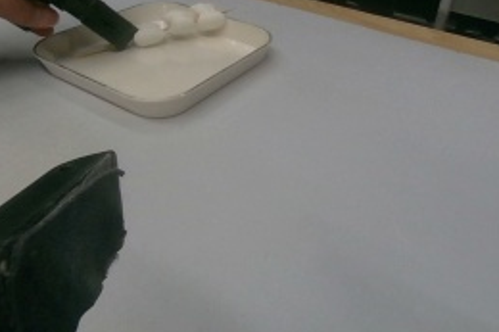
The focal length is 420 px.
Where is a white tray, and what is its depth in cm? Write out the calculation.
Location: (154, 79)
Edge pixels: (55, 75), (253, 65)
Size in the image = √((253 − 55)² + (75 − 65)²) = 198 px
True size ≈ 14.8 cm
Depth = focal length × true size / size in the image = 420 × 14.8 / 198 = 31.4 cm
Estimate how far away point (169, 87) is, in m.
0.313
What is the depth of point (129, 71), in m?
0.331
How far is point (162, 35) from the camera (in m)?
0.375
